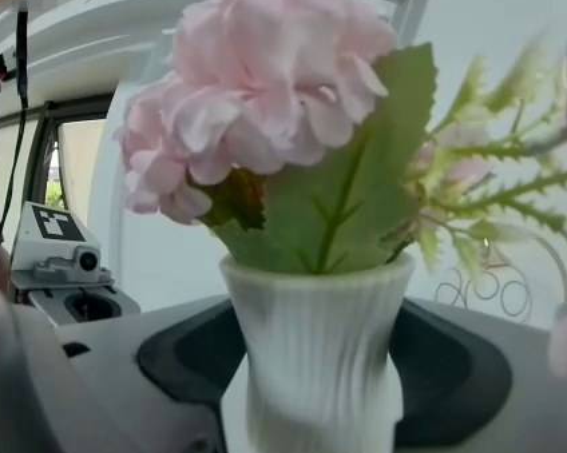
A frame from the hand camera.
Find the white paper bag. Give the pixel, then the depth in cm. no white paper bag in view
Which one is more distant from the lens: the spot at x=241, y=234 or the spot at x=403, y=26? spot at x=403, y=26
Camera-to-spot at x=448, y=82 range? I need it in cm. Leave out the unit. 31.5
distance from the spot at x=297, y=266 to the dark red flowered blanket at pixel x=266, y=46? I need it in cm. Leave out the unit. not in frame
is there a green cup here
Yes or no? no
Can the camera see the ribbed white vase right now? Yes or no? yes
